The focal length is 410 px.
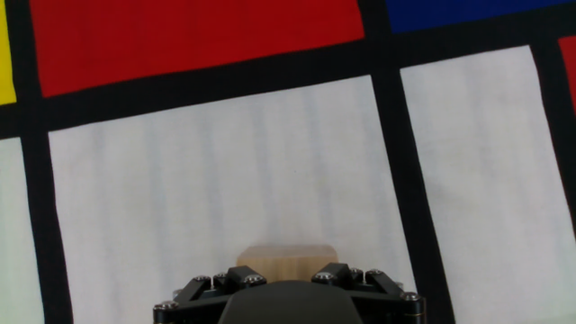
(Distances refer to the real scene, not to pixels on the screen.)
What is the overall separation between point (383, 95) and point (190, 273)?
0.636 feet

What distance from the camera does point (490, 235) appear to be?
0.294m

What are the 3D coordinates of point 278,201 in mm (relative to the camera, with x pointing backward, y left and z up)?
(-300, 10, -25)

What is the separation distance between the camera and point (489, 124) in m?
0.301

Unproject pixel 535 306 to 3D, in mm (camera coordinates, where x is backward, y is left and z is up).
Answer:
(-289, -174, -99)

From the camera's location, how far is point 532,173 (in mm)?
297

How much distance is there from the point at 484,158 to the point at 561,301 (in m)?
0.114

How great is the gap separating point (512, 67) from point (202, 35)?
0.768ft

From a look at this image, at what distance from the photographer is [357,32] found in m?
0.309

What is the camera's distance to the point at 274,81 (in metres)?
0.308

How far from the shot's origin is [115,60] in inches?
12.27

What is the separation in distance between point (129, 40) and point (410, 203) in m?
0.246

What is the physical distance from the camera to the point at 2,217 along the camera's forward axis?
30.5 cm

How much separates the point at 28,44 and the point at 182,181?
0.531 feet

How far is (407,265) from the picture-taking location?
29.4 cm

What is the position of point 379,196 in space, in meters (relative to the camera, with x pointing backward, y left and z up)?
(-0.299, -0.065, -0.021)

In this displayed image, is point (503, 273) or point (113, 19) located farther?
point (113, 19)

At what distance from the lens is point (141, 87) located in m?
0.310

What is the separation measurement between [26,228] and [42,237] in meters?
0.014

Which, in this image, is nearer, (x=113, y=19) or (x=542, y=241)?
(x=542, y=241)
